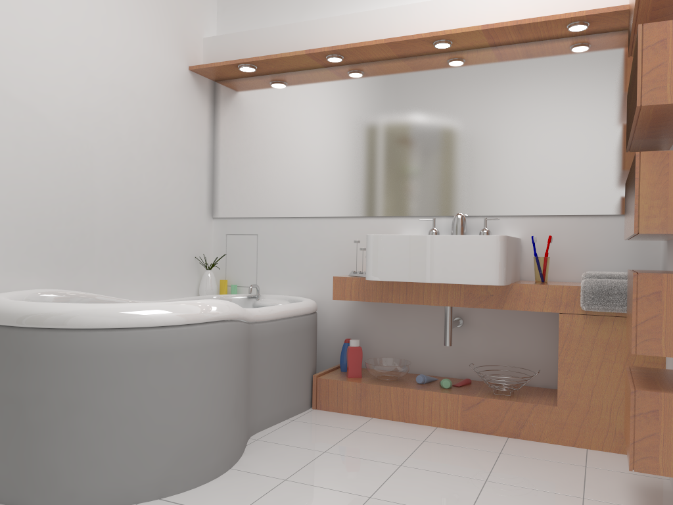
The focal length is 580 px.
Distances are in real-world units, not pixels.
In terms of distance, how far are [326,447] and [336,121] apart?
6.10ft

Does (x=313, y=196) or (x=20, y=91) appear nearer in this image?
(x=20, y=91)

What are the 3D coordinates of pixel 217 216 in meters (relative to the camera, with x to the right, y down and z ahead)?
(-0.77, -0.24, 3.78)

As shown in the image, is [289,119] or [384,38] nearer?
[384,38]

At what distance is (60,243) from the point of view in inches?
108

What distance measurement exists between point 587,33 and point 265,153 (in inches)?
74.7

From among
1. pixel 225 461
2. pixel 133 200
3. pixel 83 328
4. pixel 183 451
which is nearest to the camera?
pixel 83 328

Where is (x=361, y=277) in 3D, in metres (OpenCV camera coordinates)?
(0.13, 0.13, 2.98)

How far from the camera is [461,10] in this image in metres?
3.00

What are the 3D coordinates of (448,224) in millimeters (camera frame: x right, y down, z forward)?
(607, -151, 3160)

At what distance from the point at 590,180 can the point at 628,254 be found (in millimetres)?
398

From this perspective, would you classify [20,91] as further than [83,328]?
Yes

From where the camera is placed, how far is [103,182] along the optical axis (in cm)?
296

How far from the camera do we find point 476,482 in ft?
7.03

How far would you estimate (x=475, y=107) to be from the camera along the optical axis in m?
3.09

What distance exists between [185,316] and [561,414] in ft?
5.57

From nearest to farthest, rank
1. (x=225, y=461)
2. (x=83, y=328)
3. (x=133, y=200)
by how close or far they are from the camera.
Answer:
(x=83, y=328) → (x=225, y=461) → (x=133, y=200)

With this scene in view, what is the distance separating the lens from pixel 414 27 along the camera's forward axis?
3099mm

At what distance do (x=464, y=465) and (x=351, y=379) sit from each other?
0.88 m

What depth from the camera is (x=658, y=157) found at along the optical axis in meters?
1.72

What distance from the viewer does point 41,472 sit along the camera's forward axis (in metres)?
1.86

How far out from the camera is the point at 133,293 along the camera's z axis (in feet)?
10.4

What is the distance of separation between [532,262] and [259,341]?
143 cm
